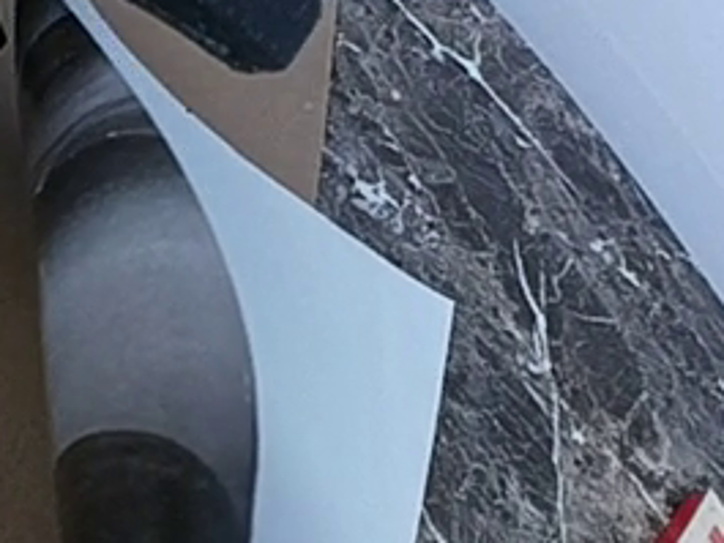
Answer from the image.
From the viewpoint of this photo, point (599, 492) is 45.7 cm away.
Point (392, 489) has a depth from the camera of 37.9 cm.
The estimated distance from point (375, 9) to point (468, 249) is 17.1 cm.
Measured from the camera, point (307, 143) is 45.6 cm away.
